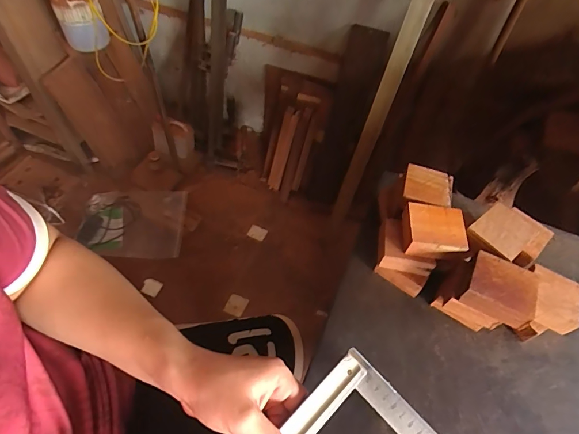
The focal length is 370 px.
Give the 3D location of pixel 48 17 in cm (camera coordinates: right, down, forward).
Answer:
(-81.4, -67.2, 124.2)

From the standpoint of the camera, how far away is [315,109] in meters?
1.449

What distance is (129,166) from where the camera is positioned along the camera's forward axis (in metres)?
1.643

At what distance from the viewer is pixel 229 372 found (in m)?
0.311

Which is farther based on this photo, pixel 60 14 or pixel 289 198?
pixel 289 198

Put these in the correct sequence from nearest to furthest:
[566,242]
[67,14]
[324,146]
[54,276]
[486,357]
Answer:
[54,276], [486,357], [566,242], [67,14], [324,146]

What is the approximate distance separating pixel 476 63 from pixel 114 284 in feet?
4.197

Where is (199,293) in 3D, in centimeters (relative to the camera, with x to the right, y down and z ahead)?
(-32.7, 27.7, 133.7)

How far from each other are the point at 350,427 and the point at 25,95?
67.55 inches

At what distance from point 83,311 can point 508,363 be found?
1.483 feet

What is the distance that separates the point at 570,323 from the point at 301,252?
1.080 metres

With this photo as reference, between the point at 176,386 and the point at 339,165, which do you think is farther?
the point at 339,165

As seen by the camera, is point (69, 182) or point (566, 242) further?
point (69, 182)

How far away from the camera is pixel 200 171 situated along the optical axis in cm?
164.5

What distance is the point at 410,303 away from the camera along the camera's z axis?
0.447 m

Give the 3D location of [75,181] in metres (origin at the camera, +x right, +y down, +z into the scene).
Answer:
(-0.880, -0.148, 1.515)

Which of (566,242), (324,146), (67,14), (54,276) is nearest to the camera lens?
(54,276)

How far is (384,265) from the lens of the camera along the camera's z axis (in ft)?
1.424

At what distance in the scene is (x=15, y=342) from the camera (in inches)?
11.84

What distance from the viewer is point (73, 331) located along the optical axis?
0.365 m

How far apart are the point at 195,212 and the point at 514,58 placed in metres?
1.237

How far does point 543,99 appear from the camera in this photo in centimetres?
106.8

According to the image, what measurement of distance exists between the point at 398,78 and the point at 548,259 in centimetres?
66.8
